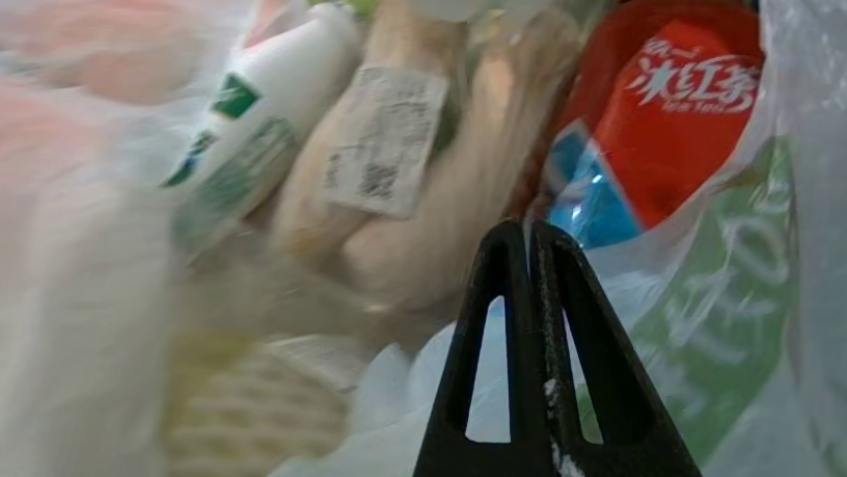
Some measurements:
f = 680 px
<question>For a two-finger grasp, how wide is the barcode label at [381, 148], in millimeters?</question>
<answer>about 36 millimeters</answer>
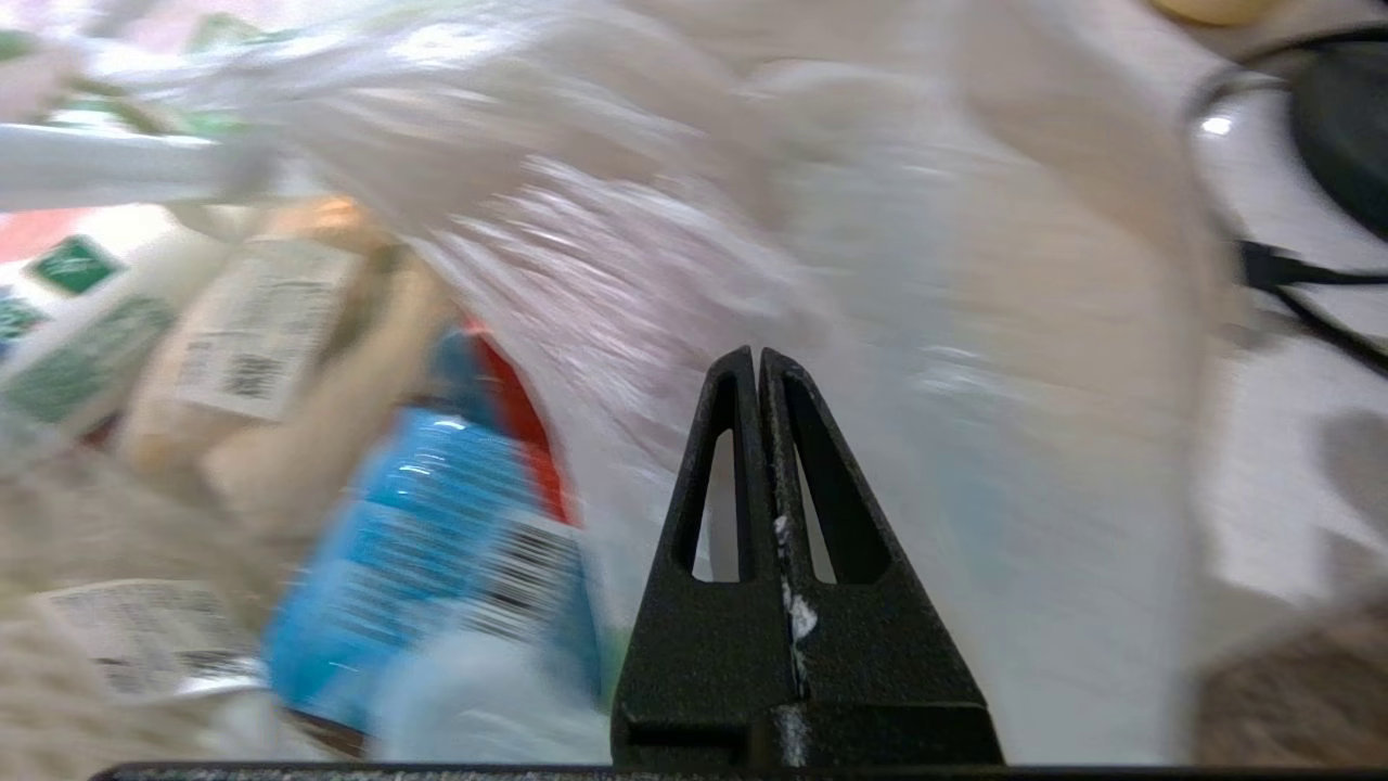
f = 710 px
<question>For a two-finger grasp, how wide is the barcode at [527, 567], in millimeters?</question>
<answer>about 18 millimeters</answer>
